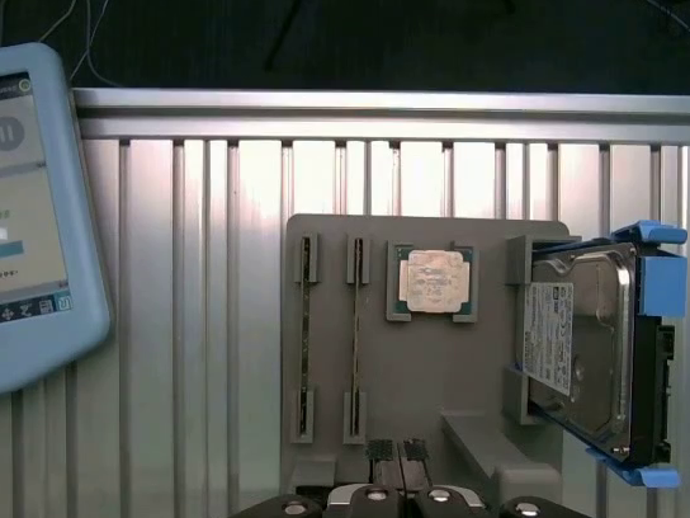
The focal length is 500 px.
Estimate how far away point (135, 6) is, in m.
1.181
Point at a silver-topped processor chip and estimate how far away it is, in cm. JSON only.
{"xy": [435, 282], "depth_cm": 35.0}
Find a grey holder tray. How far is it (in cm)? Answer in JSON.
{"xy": [490, 420], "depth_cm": 36.2}
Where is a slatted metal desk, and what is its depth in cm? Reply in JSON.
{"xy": [187, 230], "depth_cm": 36.7}
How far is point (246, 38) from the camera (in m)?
1.164
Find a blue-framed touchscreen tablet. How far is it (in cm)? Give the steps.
Location: (8, 219)
Endpoints: (33, 43), (33, 380)
Apparent size = 380 - 43 = 337 px
Physical size ≈ 22.4 cm
Depth = focal length × physical size / apparent size = 500 × 22.4 / 337 = 33.2 cm
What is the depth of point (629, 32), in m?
1.212
